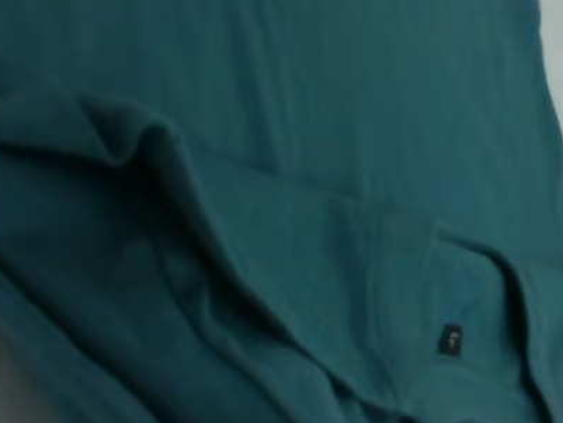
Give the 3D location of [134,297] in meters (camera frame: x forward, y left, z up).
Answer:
(0.254, 0.044, -0.026)

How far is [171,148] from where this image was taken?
0.27 m

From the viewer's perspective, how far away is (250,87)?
0.35 meters

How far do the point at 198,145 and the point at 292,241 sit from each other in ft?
0.18

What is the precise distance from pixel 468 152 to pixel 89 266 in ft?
1.02

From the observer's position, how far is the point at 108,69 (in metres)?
0.28

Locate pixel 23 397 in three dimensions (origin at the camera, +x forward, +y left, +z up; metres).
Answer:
(0.220, 0.067, -0.049)

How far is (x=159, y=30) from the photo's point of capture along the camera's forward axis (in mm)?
314

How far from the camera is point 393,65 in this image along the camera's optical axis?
46.3 centimetres

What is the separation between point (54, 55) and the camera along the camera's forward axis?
267 millimetres

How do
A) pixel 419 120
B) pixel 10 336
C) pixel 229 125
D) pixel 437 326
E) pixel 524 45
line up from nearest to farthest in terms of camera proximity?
pixel 10 336, pixel 229 125, pixel 437 326, pixel 419 120, pixel 524 45

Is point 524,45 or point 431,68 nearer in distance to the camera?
point 431,68

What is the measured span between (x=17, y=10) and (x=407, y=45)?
273 millimetres

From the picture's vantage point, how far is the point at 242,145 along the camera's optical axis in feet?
1.09

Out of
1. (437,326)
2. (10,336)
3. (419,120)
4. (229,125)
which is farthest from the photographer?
(419,120)

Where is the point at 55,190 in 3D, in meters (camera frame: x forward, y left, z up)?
(0.245, 0.065, 0.006)

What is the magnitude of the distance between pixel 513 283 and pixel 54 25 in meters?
0.29

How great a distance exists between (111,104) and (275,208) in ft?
0.30

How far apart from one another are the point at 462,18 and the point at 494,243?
162 millimetres

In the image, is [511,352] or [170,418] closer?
[170,418]

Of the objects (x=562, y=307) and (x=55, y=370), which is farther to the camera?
(x=562, y=307)

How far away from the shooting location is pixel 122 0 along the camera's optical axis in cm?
30.3

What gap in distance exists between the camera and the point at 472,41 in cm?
56.9
